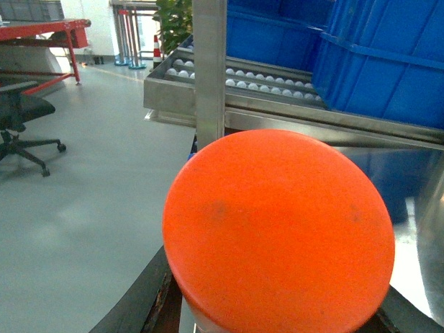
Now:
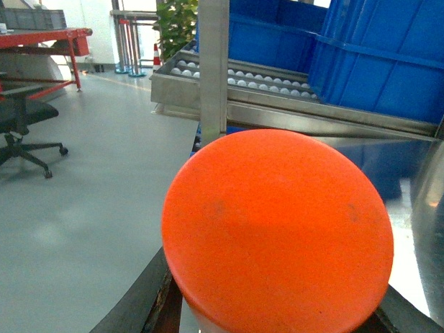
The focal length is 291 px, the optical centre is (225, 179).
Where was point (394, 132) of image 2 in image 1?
[404, 141]
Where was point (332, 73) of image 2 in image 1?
[338, 76]
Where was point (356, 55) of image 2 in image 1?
[365, 57]
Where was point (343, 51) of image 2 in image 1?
[351, 53]
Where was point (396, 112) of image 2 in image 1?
[406, 118]
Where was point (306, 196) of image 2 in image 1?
moved
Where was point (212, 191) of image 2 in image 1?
moved
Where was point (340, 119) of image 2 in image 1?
[346, 126]
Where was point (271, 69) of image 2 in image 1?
[273, 67]
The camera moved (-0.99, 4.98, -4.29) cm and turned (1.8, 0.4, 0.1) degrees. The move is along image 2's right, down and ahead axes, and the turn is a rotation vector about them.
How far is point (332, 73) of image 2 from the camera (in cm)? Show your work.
Match in image 1: (338, 76)
Lens distortion: small
With the camera's turn undone = (338, 76) rotated by (-1.8, -0.4, -0.1) degrees = (334, 86)
Shift in y = 86 - 73 = 13 px
Pixels from centre = 86 - 179 = -93 px
Depth = (focal length * move down - pixels from centre * move ahead) / shift = (291 * 4.98 - (-93) * (-4.29)) / 13 = (1449.18 - 398.97) / 13 = 1050.21 / 13 = 80.8 cm
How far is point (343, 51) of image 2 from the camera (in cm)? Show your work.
Match in image 1: (351, 53)
Lens distortion: small
With the camera's turn undone = (351, 53) rotated by (-1.8, -0.4, -0.1) degrees = (347, 64)
Shift in y = 64 - 51 = 13 px
Pixels from centre = 64 - 179 = -115 px
Depth = (focal length * move down - pixels from centre * move ahead) / shift = (291 * 4.98 - (-115) * (-4.29)) / 13 = (1449.18 - 493.35) / 13 = 955.83 / 13 = 73.5 cm
